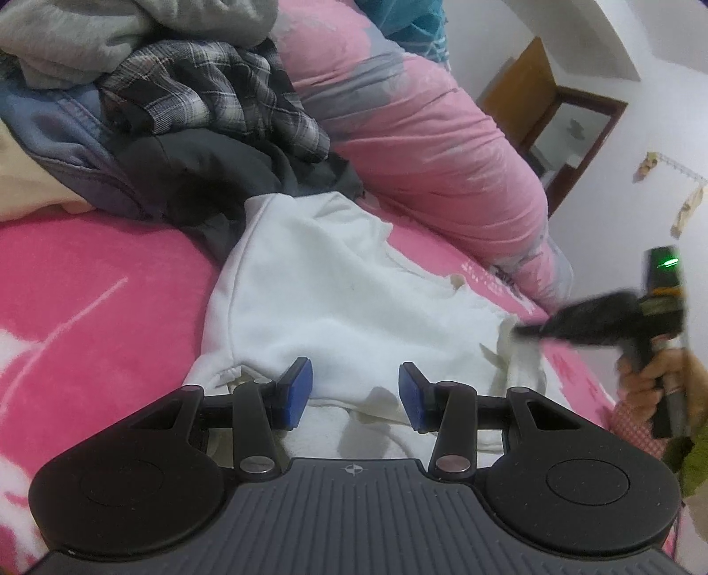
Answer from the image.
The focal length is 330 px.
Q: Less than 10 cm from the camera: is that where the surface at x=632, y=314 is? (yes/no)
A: no
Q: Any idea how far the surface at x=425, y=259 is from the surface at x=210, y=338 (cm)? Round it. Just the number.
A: 41
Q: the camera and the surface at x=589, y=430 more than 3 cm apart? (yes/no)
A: yes
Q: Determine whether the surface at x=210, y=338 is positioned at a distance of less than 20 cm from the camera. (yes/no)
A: yes
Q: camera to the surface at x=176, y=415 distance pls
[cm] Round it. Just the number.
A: 8
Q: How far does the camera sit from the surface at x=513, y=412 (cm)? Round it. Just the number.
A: 8
